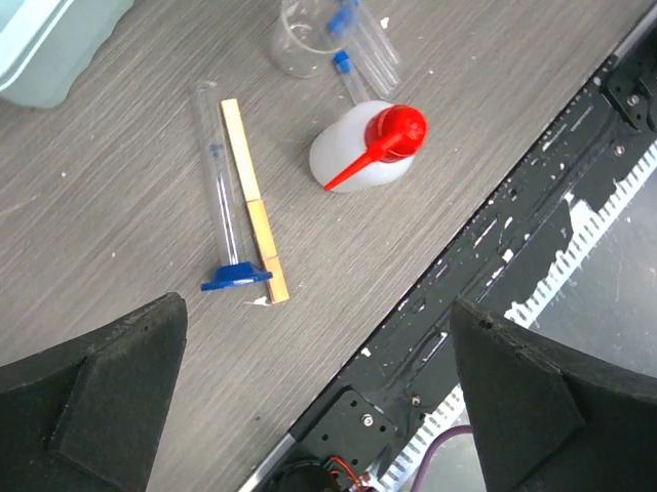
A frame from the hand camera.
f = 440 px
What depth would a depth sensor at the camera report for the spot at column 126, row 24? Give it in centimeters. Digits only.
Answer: 35.2
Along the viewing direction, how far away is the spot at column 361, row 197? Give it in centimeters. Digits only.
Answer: 41.2
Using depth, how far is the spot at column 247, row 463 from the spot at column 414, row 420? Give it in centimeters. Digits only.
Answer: 16.3
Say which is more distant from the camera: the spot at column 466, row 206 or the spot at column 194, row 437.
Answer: spot at column 466, row 206
